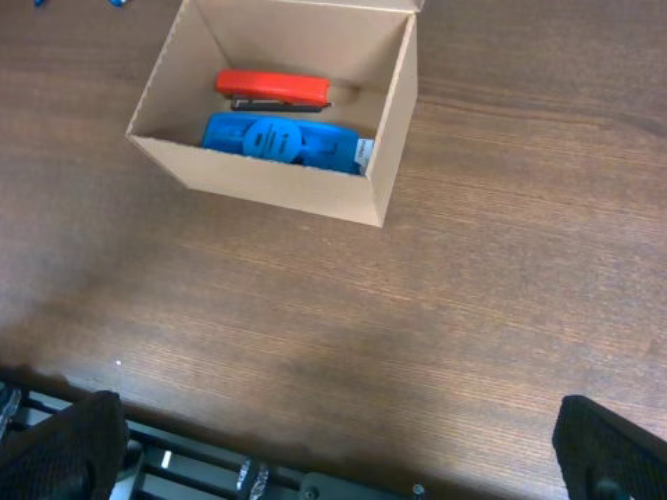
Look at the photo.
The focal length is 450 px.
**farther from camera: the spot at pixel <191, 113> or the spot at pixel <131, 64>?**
Comparing how far the spot at pixel <191, 113> and the spot at pixel <131, 64> are from the camera, the farther is the spot at pixel <131, 64>.

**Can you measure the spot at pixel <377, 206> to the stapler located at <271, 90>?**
distance from the spot at pixel <377, 206> to the stapler located at <271, 90> is roughly 15.0 centimeters

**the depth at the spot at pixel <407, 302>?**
The image puts the spot at pixel <407, 302> at a depth of 37.0 centimeters.

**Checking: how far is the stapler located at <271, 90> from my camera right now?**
Along the camera's viewing axis, the stapler located at <271, 90> is 40.3 centimeters out.

